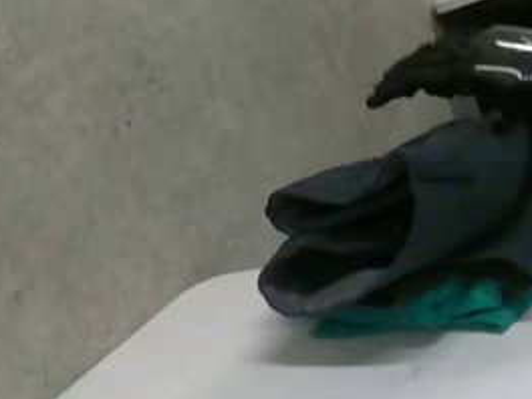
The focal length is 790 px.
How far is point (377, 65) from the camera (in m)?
1.461
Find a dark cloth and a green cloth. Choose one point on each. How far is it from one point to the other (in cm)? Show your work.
Dark cloth: at (438, 210), depth ≈ 53.6 cm
Green cloth: at (460, 305), depth ≈ 56.2 cm
Offset across the image ≈ 7.3 cm
Depth offset = 56.2 - 53.6 = 2.6 cm
Total distance = sqrt(offset across the image^2 + depth offset^2) = sqrt(7.3^2 + 2.6^2) = 7.7 cm
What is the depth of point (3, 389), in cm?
73.2
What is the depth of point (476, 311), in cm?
56.4
